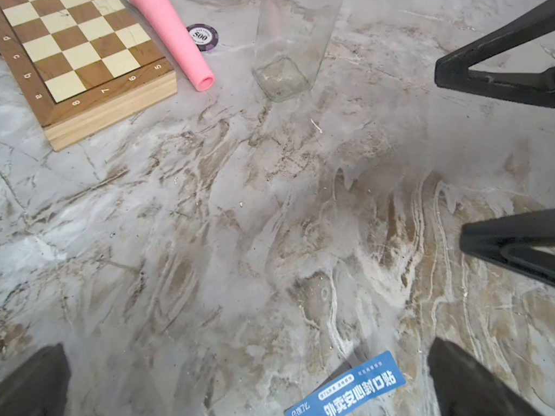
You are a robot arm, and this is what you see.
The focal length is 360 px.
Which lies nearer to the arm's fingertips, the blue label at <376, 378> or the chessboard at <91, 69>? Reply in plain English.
The blue label is nearer.
